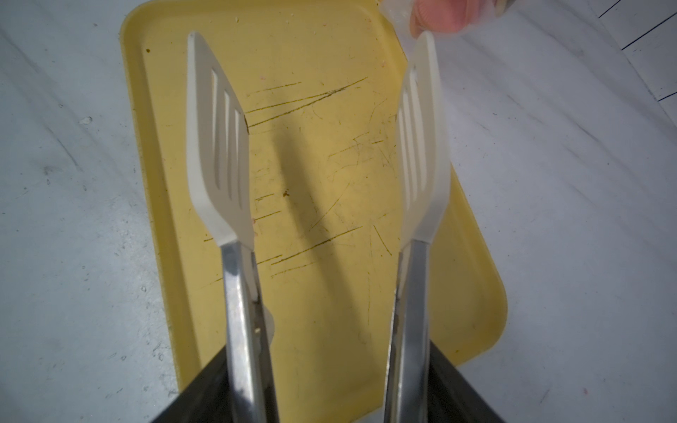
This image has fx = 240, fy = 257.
Calculate the tool-frame translation, excluding approach, that aligns the gripper with the yellow tray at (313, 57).

1.6 cm to the left, 10.8 cm up

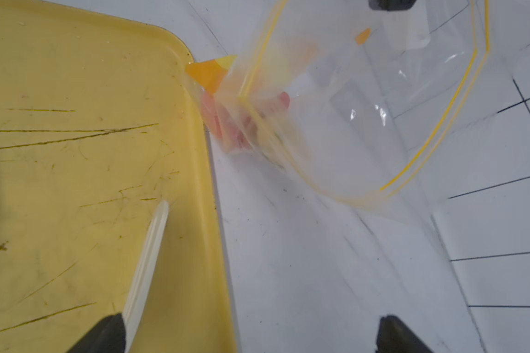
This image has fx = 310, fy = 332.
Calculate the tool-frame translation, excluding approach, that aligns the gripper with the yellow tray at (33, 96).

15.2 cm to the left, 2.7 cm up

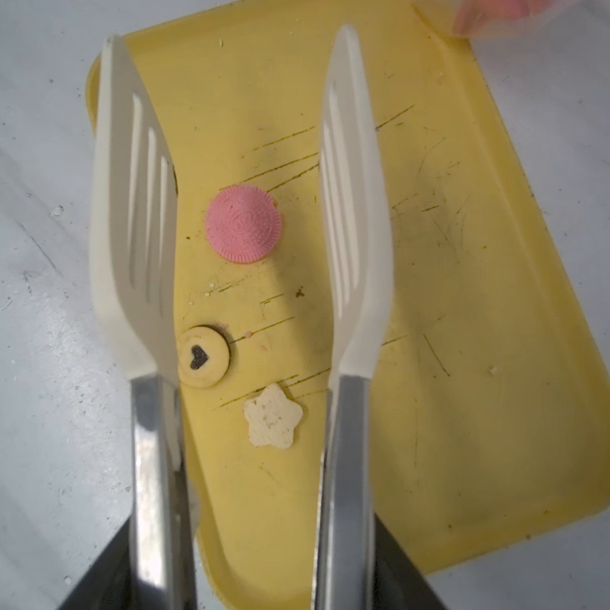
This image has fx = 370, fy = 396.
Calculate the tool-frame translation, excluding approach, that aligns the gripper with the pink cookie.

0.7 cm to the left, 3.6 cm up

